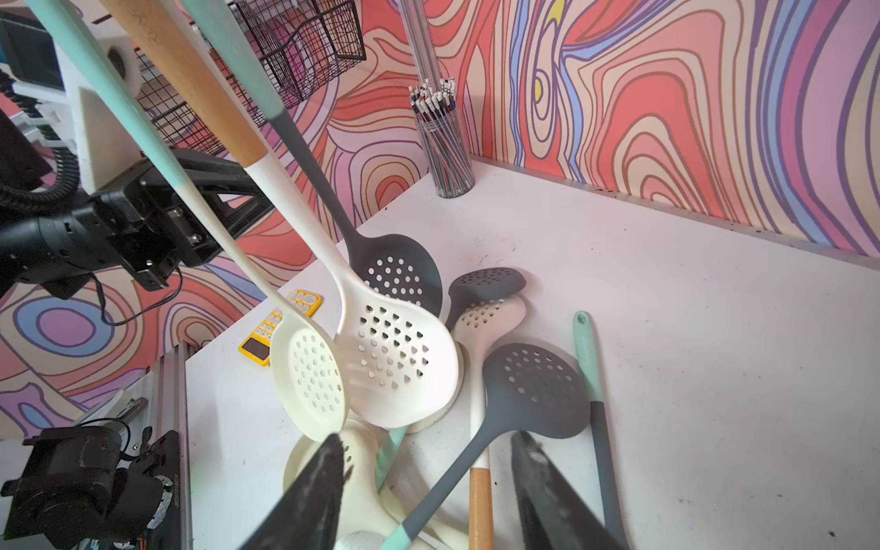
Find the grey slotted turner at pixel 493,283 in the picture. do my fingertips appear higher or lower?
The fingertips are lower in the picture.

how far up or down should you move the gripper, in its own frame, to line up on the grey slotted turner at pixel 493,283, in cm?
Go 9.3 cm down.

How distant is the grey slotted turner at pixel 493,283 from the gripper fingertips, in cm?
I estimate 30.4 cm.

